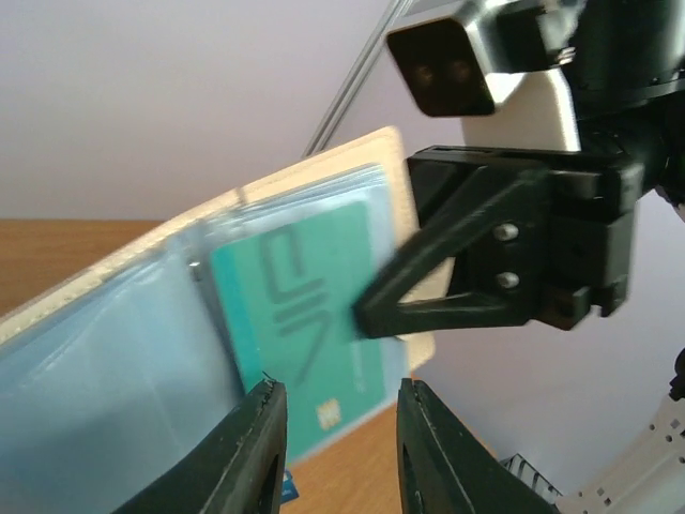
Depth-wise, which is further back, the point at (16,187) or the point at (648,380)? the point at (648,380)
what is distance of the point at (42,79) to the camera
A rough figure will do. roughly 19in
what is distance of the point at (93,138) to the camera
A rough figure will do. roughly 23in
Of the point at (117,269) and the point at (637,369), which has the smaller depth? the point at (117,269)
